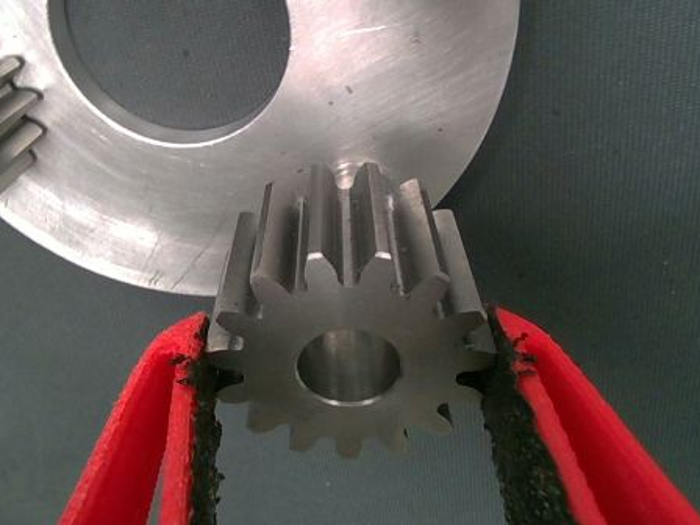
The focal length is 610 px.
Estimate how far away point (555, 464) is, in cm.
6.7
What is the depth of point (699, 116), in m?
0.124
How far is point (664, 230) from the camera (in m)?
0.138
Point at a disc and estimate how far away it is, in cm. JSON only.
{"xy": [413, 3], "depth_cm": 11.3}
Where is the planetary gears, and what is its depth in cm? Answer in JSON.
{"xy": [341, 316], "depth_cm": 8.3}
